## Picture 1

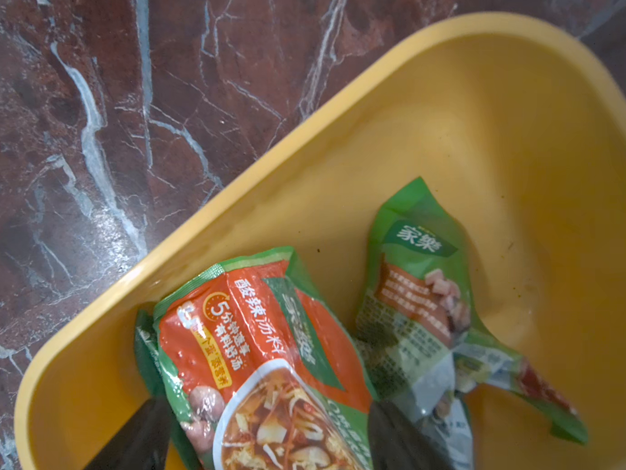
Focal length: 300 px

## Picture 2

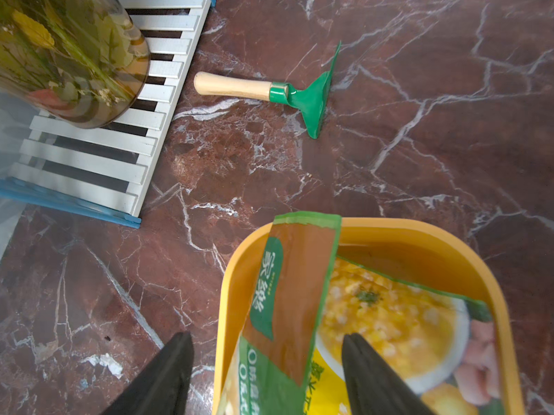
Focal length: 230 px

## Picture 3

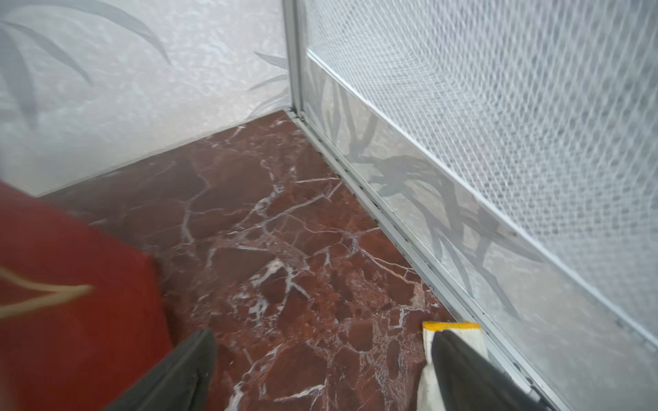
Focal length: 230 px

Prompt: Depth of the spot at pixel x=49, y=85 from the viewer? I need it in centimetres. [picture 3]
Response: Maybe 36.0 cm.

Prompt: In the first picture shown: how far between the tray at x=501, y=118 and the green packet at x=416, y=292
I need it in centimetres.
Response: Close to 7.3 cm.

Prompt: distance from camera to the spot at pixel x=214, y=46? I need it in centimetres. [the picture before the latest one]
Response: Close to 29.1 cm.

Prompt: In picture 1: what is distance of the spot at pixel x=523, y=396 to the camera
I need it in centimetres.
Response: About 12.6 cm from the camera.

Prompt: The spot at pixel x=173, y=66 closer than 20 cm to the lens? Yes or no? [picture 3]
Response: no

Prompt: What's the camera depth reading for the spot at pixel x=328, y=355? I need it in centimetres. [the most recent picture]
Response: Roughly 28.6 cm from the viewpoint.

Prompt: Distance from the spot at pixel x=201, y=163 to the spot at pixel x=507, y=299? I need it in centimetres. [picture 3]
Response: Best guess: 55.4 cm.

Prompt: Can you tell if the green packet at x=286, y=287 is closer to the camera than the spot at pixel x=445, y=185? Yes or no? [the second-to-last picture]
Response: yes

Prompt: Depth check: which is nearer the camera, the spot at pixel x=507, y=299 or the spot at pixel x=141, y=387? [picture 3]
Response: The spot at pixel x=141, y=387, by the look of it.

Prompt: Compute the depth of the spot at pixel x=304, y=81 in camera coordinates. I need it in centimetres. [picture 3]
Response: The spot at pixel x=304, y=81 sits about 54.6 cm away.

